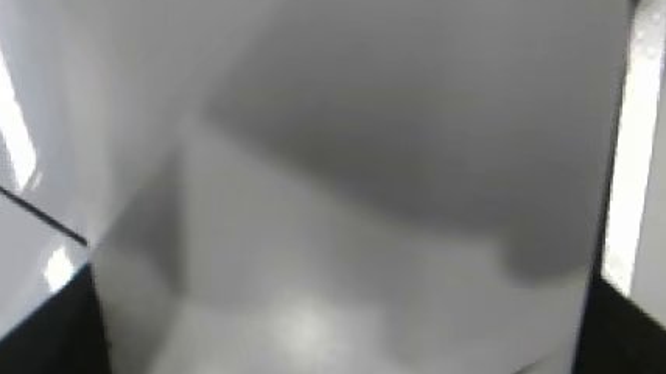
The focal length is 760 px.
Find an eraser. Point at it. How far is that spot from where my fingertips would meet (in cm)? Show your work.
Where the fingertips would meet: at (332, 295), depth ≈ 12.1 cm
Eraser: at (352, 134), depth ≈ 8.6 cm
Forward = object depth - fingertip depth = 8.6 - 12.1 = -3.5 cm
Right of the fingertips ≈ 0.3 cm
Down from the fingertips ≈ -2.5 cm
Distance = √(forward² + right² + down²) = √((-3.5)² + 0.3² + (-2.5)²) = 4.3 cm
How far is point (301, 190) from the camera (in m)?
0.089
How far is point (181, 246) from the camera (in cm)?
9.3
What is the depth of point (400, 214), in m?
0.089
